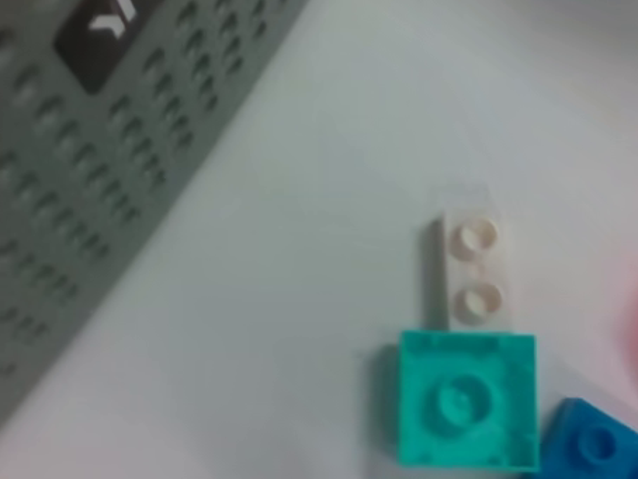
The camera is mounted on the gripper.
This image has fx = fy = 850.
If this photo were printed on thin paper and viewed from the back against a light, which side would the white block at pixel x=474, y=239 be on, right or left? left
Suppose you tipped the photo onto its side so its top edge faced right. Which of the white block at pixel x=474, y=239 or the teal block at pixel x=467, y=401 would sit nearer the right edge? the white block
